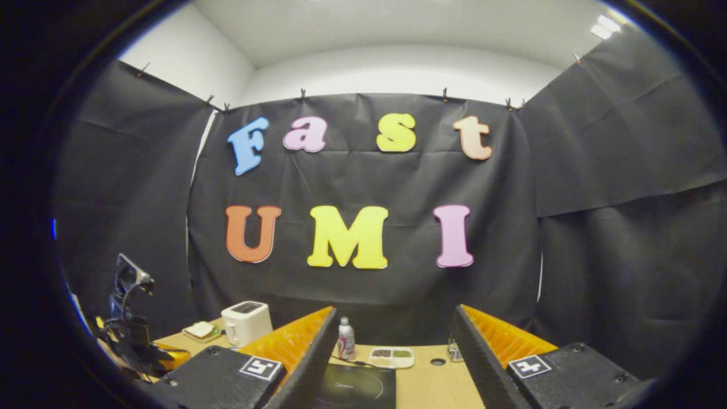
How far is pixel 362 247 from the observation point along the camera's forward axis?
3.313 feet

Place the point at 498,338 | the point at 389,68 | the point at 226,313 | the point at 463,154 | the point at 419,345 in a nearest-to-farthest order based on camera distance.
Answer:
the point at 498,338 → the point at 226,313 → the point at 419,345 → the point at 463,154 → the point at 389,68

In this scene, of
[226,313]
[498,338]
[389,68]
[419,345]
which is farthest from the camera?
[389,68]

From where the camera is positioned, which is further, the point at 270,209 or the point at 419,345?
the point at 270,209

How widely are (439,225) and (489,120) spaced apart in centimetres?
74.4

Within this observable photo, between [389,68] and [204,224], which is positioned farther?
[389,68]

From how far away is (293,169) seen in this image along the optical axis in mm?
1145

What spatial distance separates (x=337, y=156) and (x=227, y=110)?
3.433ft

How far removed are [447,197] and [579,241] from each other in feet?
2.098

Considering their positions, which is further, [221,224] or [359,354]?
[221,224]

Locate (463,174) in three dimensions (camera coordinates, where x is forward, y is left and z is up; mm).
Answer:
(1021, -474, 169)

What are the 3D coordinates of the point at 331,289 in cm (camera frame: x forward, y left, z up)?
(96.9, 15.4, -43.2)

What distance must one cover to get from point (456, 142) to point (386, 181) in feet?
1.412

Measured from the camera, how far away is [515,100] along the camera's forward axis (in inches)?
41.63

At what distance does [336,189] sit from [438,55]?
77.67 inches

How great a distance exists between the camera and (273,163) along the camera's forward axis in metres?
1.165

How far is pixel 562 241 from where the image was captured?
670 millimetres

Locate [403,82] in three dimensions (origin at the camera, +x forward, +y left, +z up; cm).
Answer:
(170.0, -30.3, 120.5)

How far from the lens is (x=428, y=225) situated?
3.235 feet

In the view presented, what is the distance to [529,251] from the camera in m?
0.836

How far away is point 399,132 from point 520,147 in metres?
0.654

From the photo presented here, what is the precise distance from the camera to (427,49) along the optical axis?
1.835 meters

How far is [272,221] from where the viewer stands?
106.9 cm
